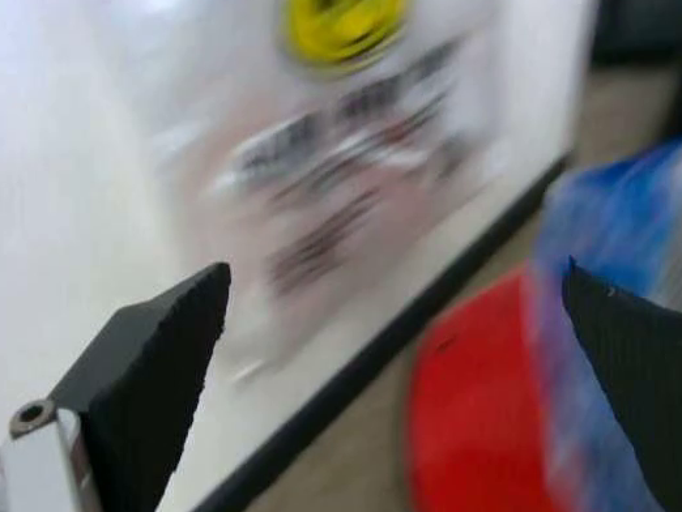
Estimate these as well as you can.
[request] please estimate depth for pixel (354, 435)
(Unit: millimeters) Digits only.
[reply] 526
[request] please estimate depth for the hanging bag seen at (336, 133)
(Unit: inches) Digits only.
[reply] 12.9
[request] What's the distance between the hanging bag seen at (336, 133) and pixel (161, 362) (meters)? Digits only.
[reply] 0.254
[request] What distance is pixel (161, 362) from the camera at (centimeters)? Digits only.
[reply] 9.1
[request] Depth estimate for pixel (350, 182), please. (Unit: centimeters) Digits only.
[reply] 34.4
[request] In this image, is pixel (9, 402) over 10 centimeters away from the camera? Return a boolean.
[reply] true
